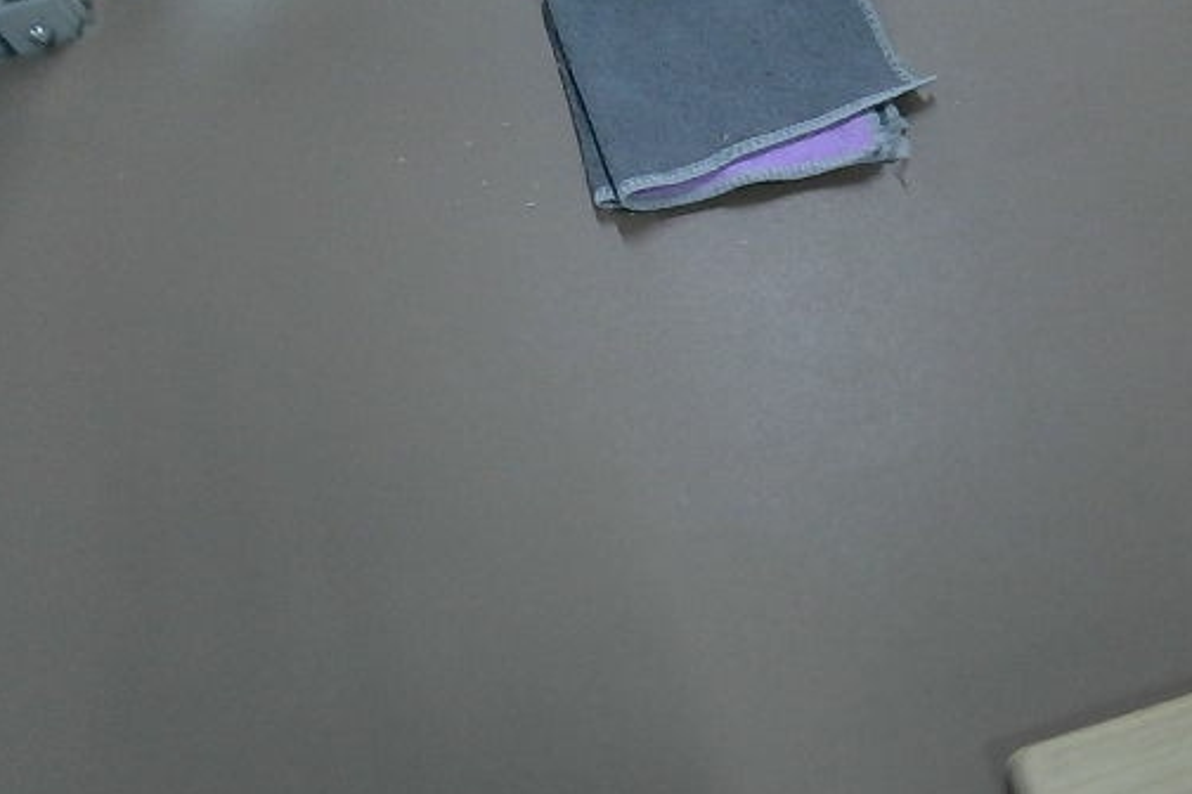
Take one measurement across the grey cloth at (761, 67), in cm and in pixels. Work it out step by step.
Physical size: about 13.0 cm
Opposite edges: (571, 119), (884, 35)
Size in the image = sqrt((884 - 571)^2 + (119 - 35)^2) = 324 px
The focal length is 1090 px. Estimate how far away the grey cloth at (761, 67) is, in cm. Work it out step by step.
Distance = focal length * physical size / size in the image = 1090 * 13.0 / 324 = 43.7 cm
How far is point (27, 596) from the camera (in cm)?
36.4
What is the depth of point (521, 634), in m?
0.35
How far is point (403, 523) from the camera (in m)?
0.37
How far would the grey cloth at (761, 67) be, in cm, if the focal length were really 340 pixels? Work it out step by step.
Distance = focal length * physical size / size in the image = 340 * 13.0 / 324 = 13.6 cm
